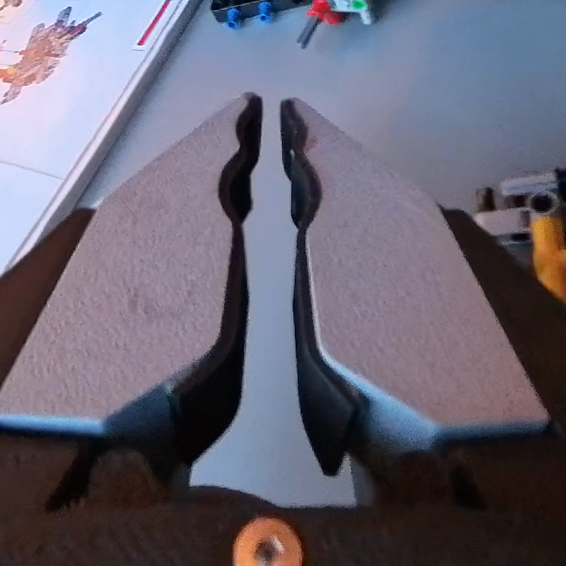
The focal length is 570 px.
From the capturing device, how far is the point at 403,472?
6.5cm

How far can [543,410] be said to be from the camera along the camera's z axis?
2.79 inches

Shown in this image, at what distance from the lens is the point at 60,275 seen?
8.4 cm

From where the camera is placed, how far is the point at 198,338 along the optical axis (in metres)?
0.077

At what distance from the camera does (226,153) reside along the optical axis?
0.106 meters

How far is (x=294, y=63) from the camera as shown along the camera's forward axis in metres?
0.228

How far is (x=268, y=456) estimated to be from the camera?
0.577 feet

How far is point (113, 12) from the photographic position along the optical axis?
274mm

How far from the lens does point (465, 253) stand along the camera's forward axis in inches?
3.46
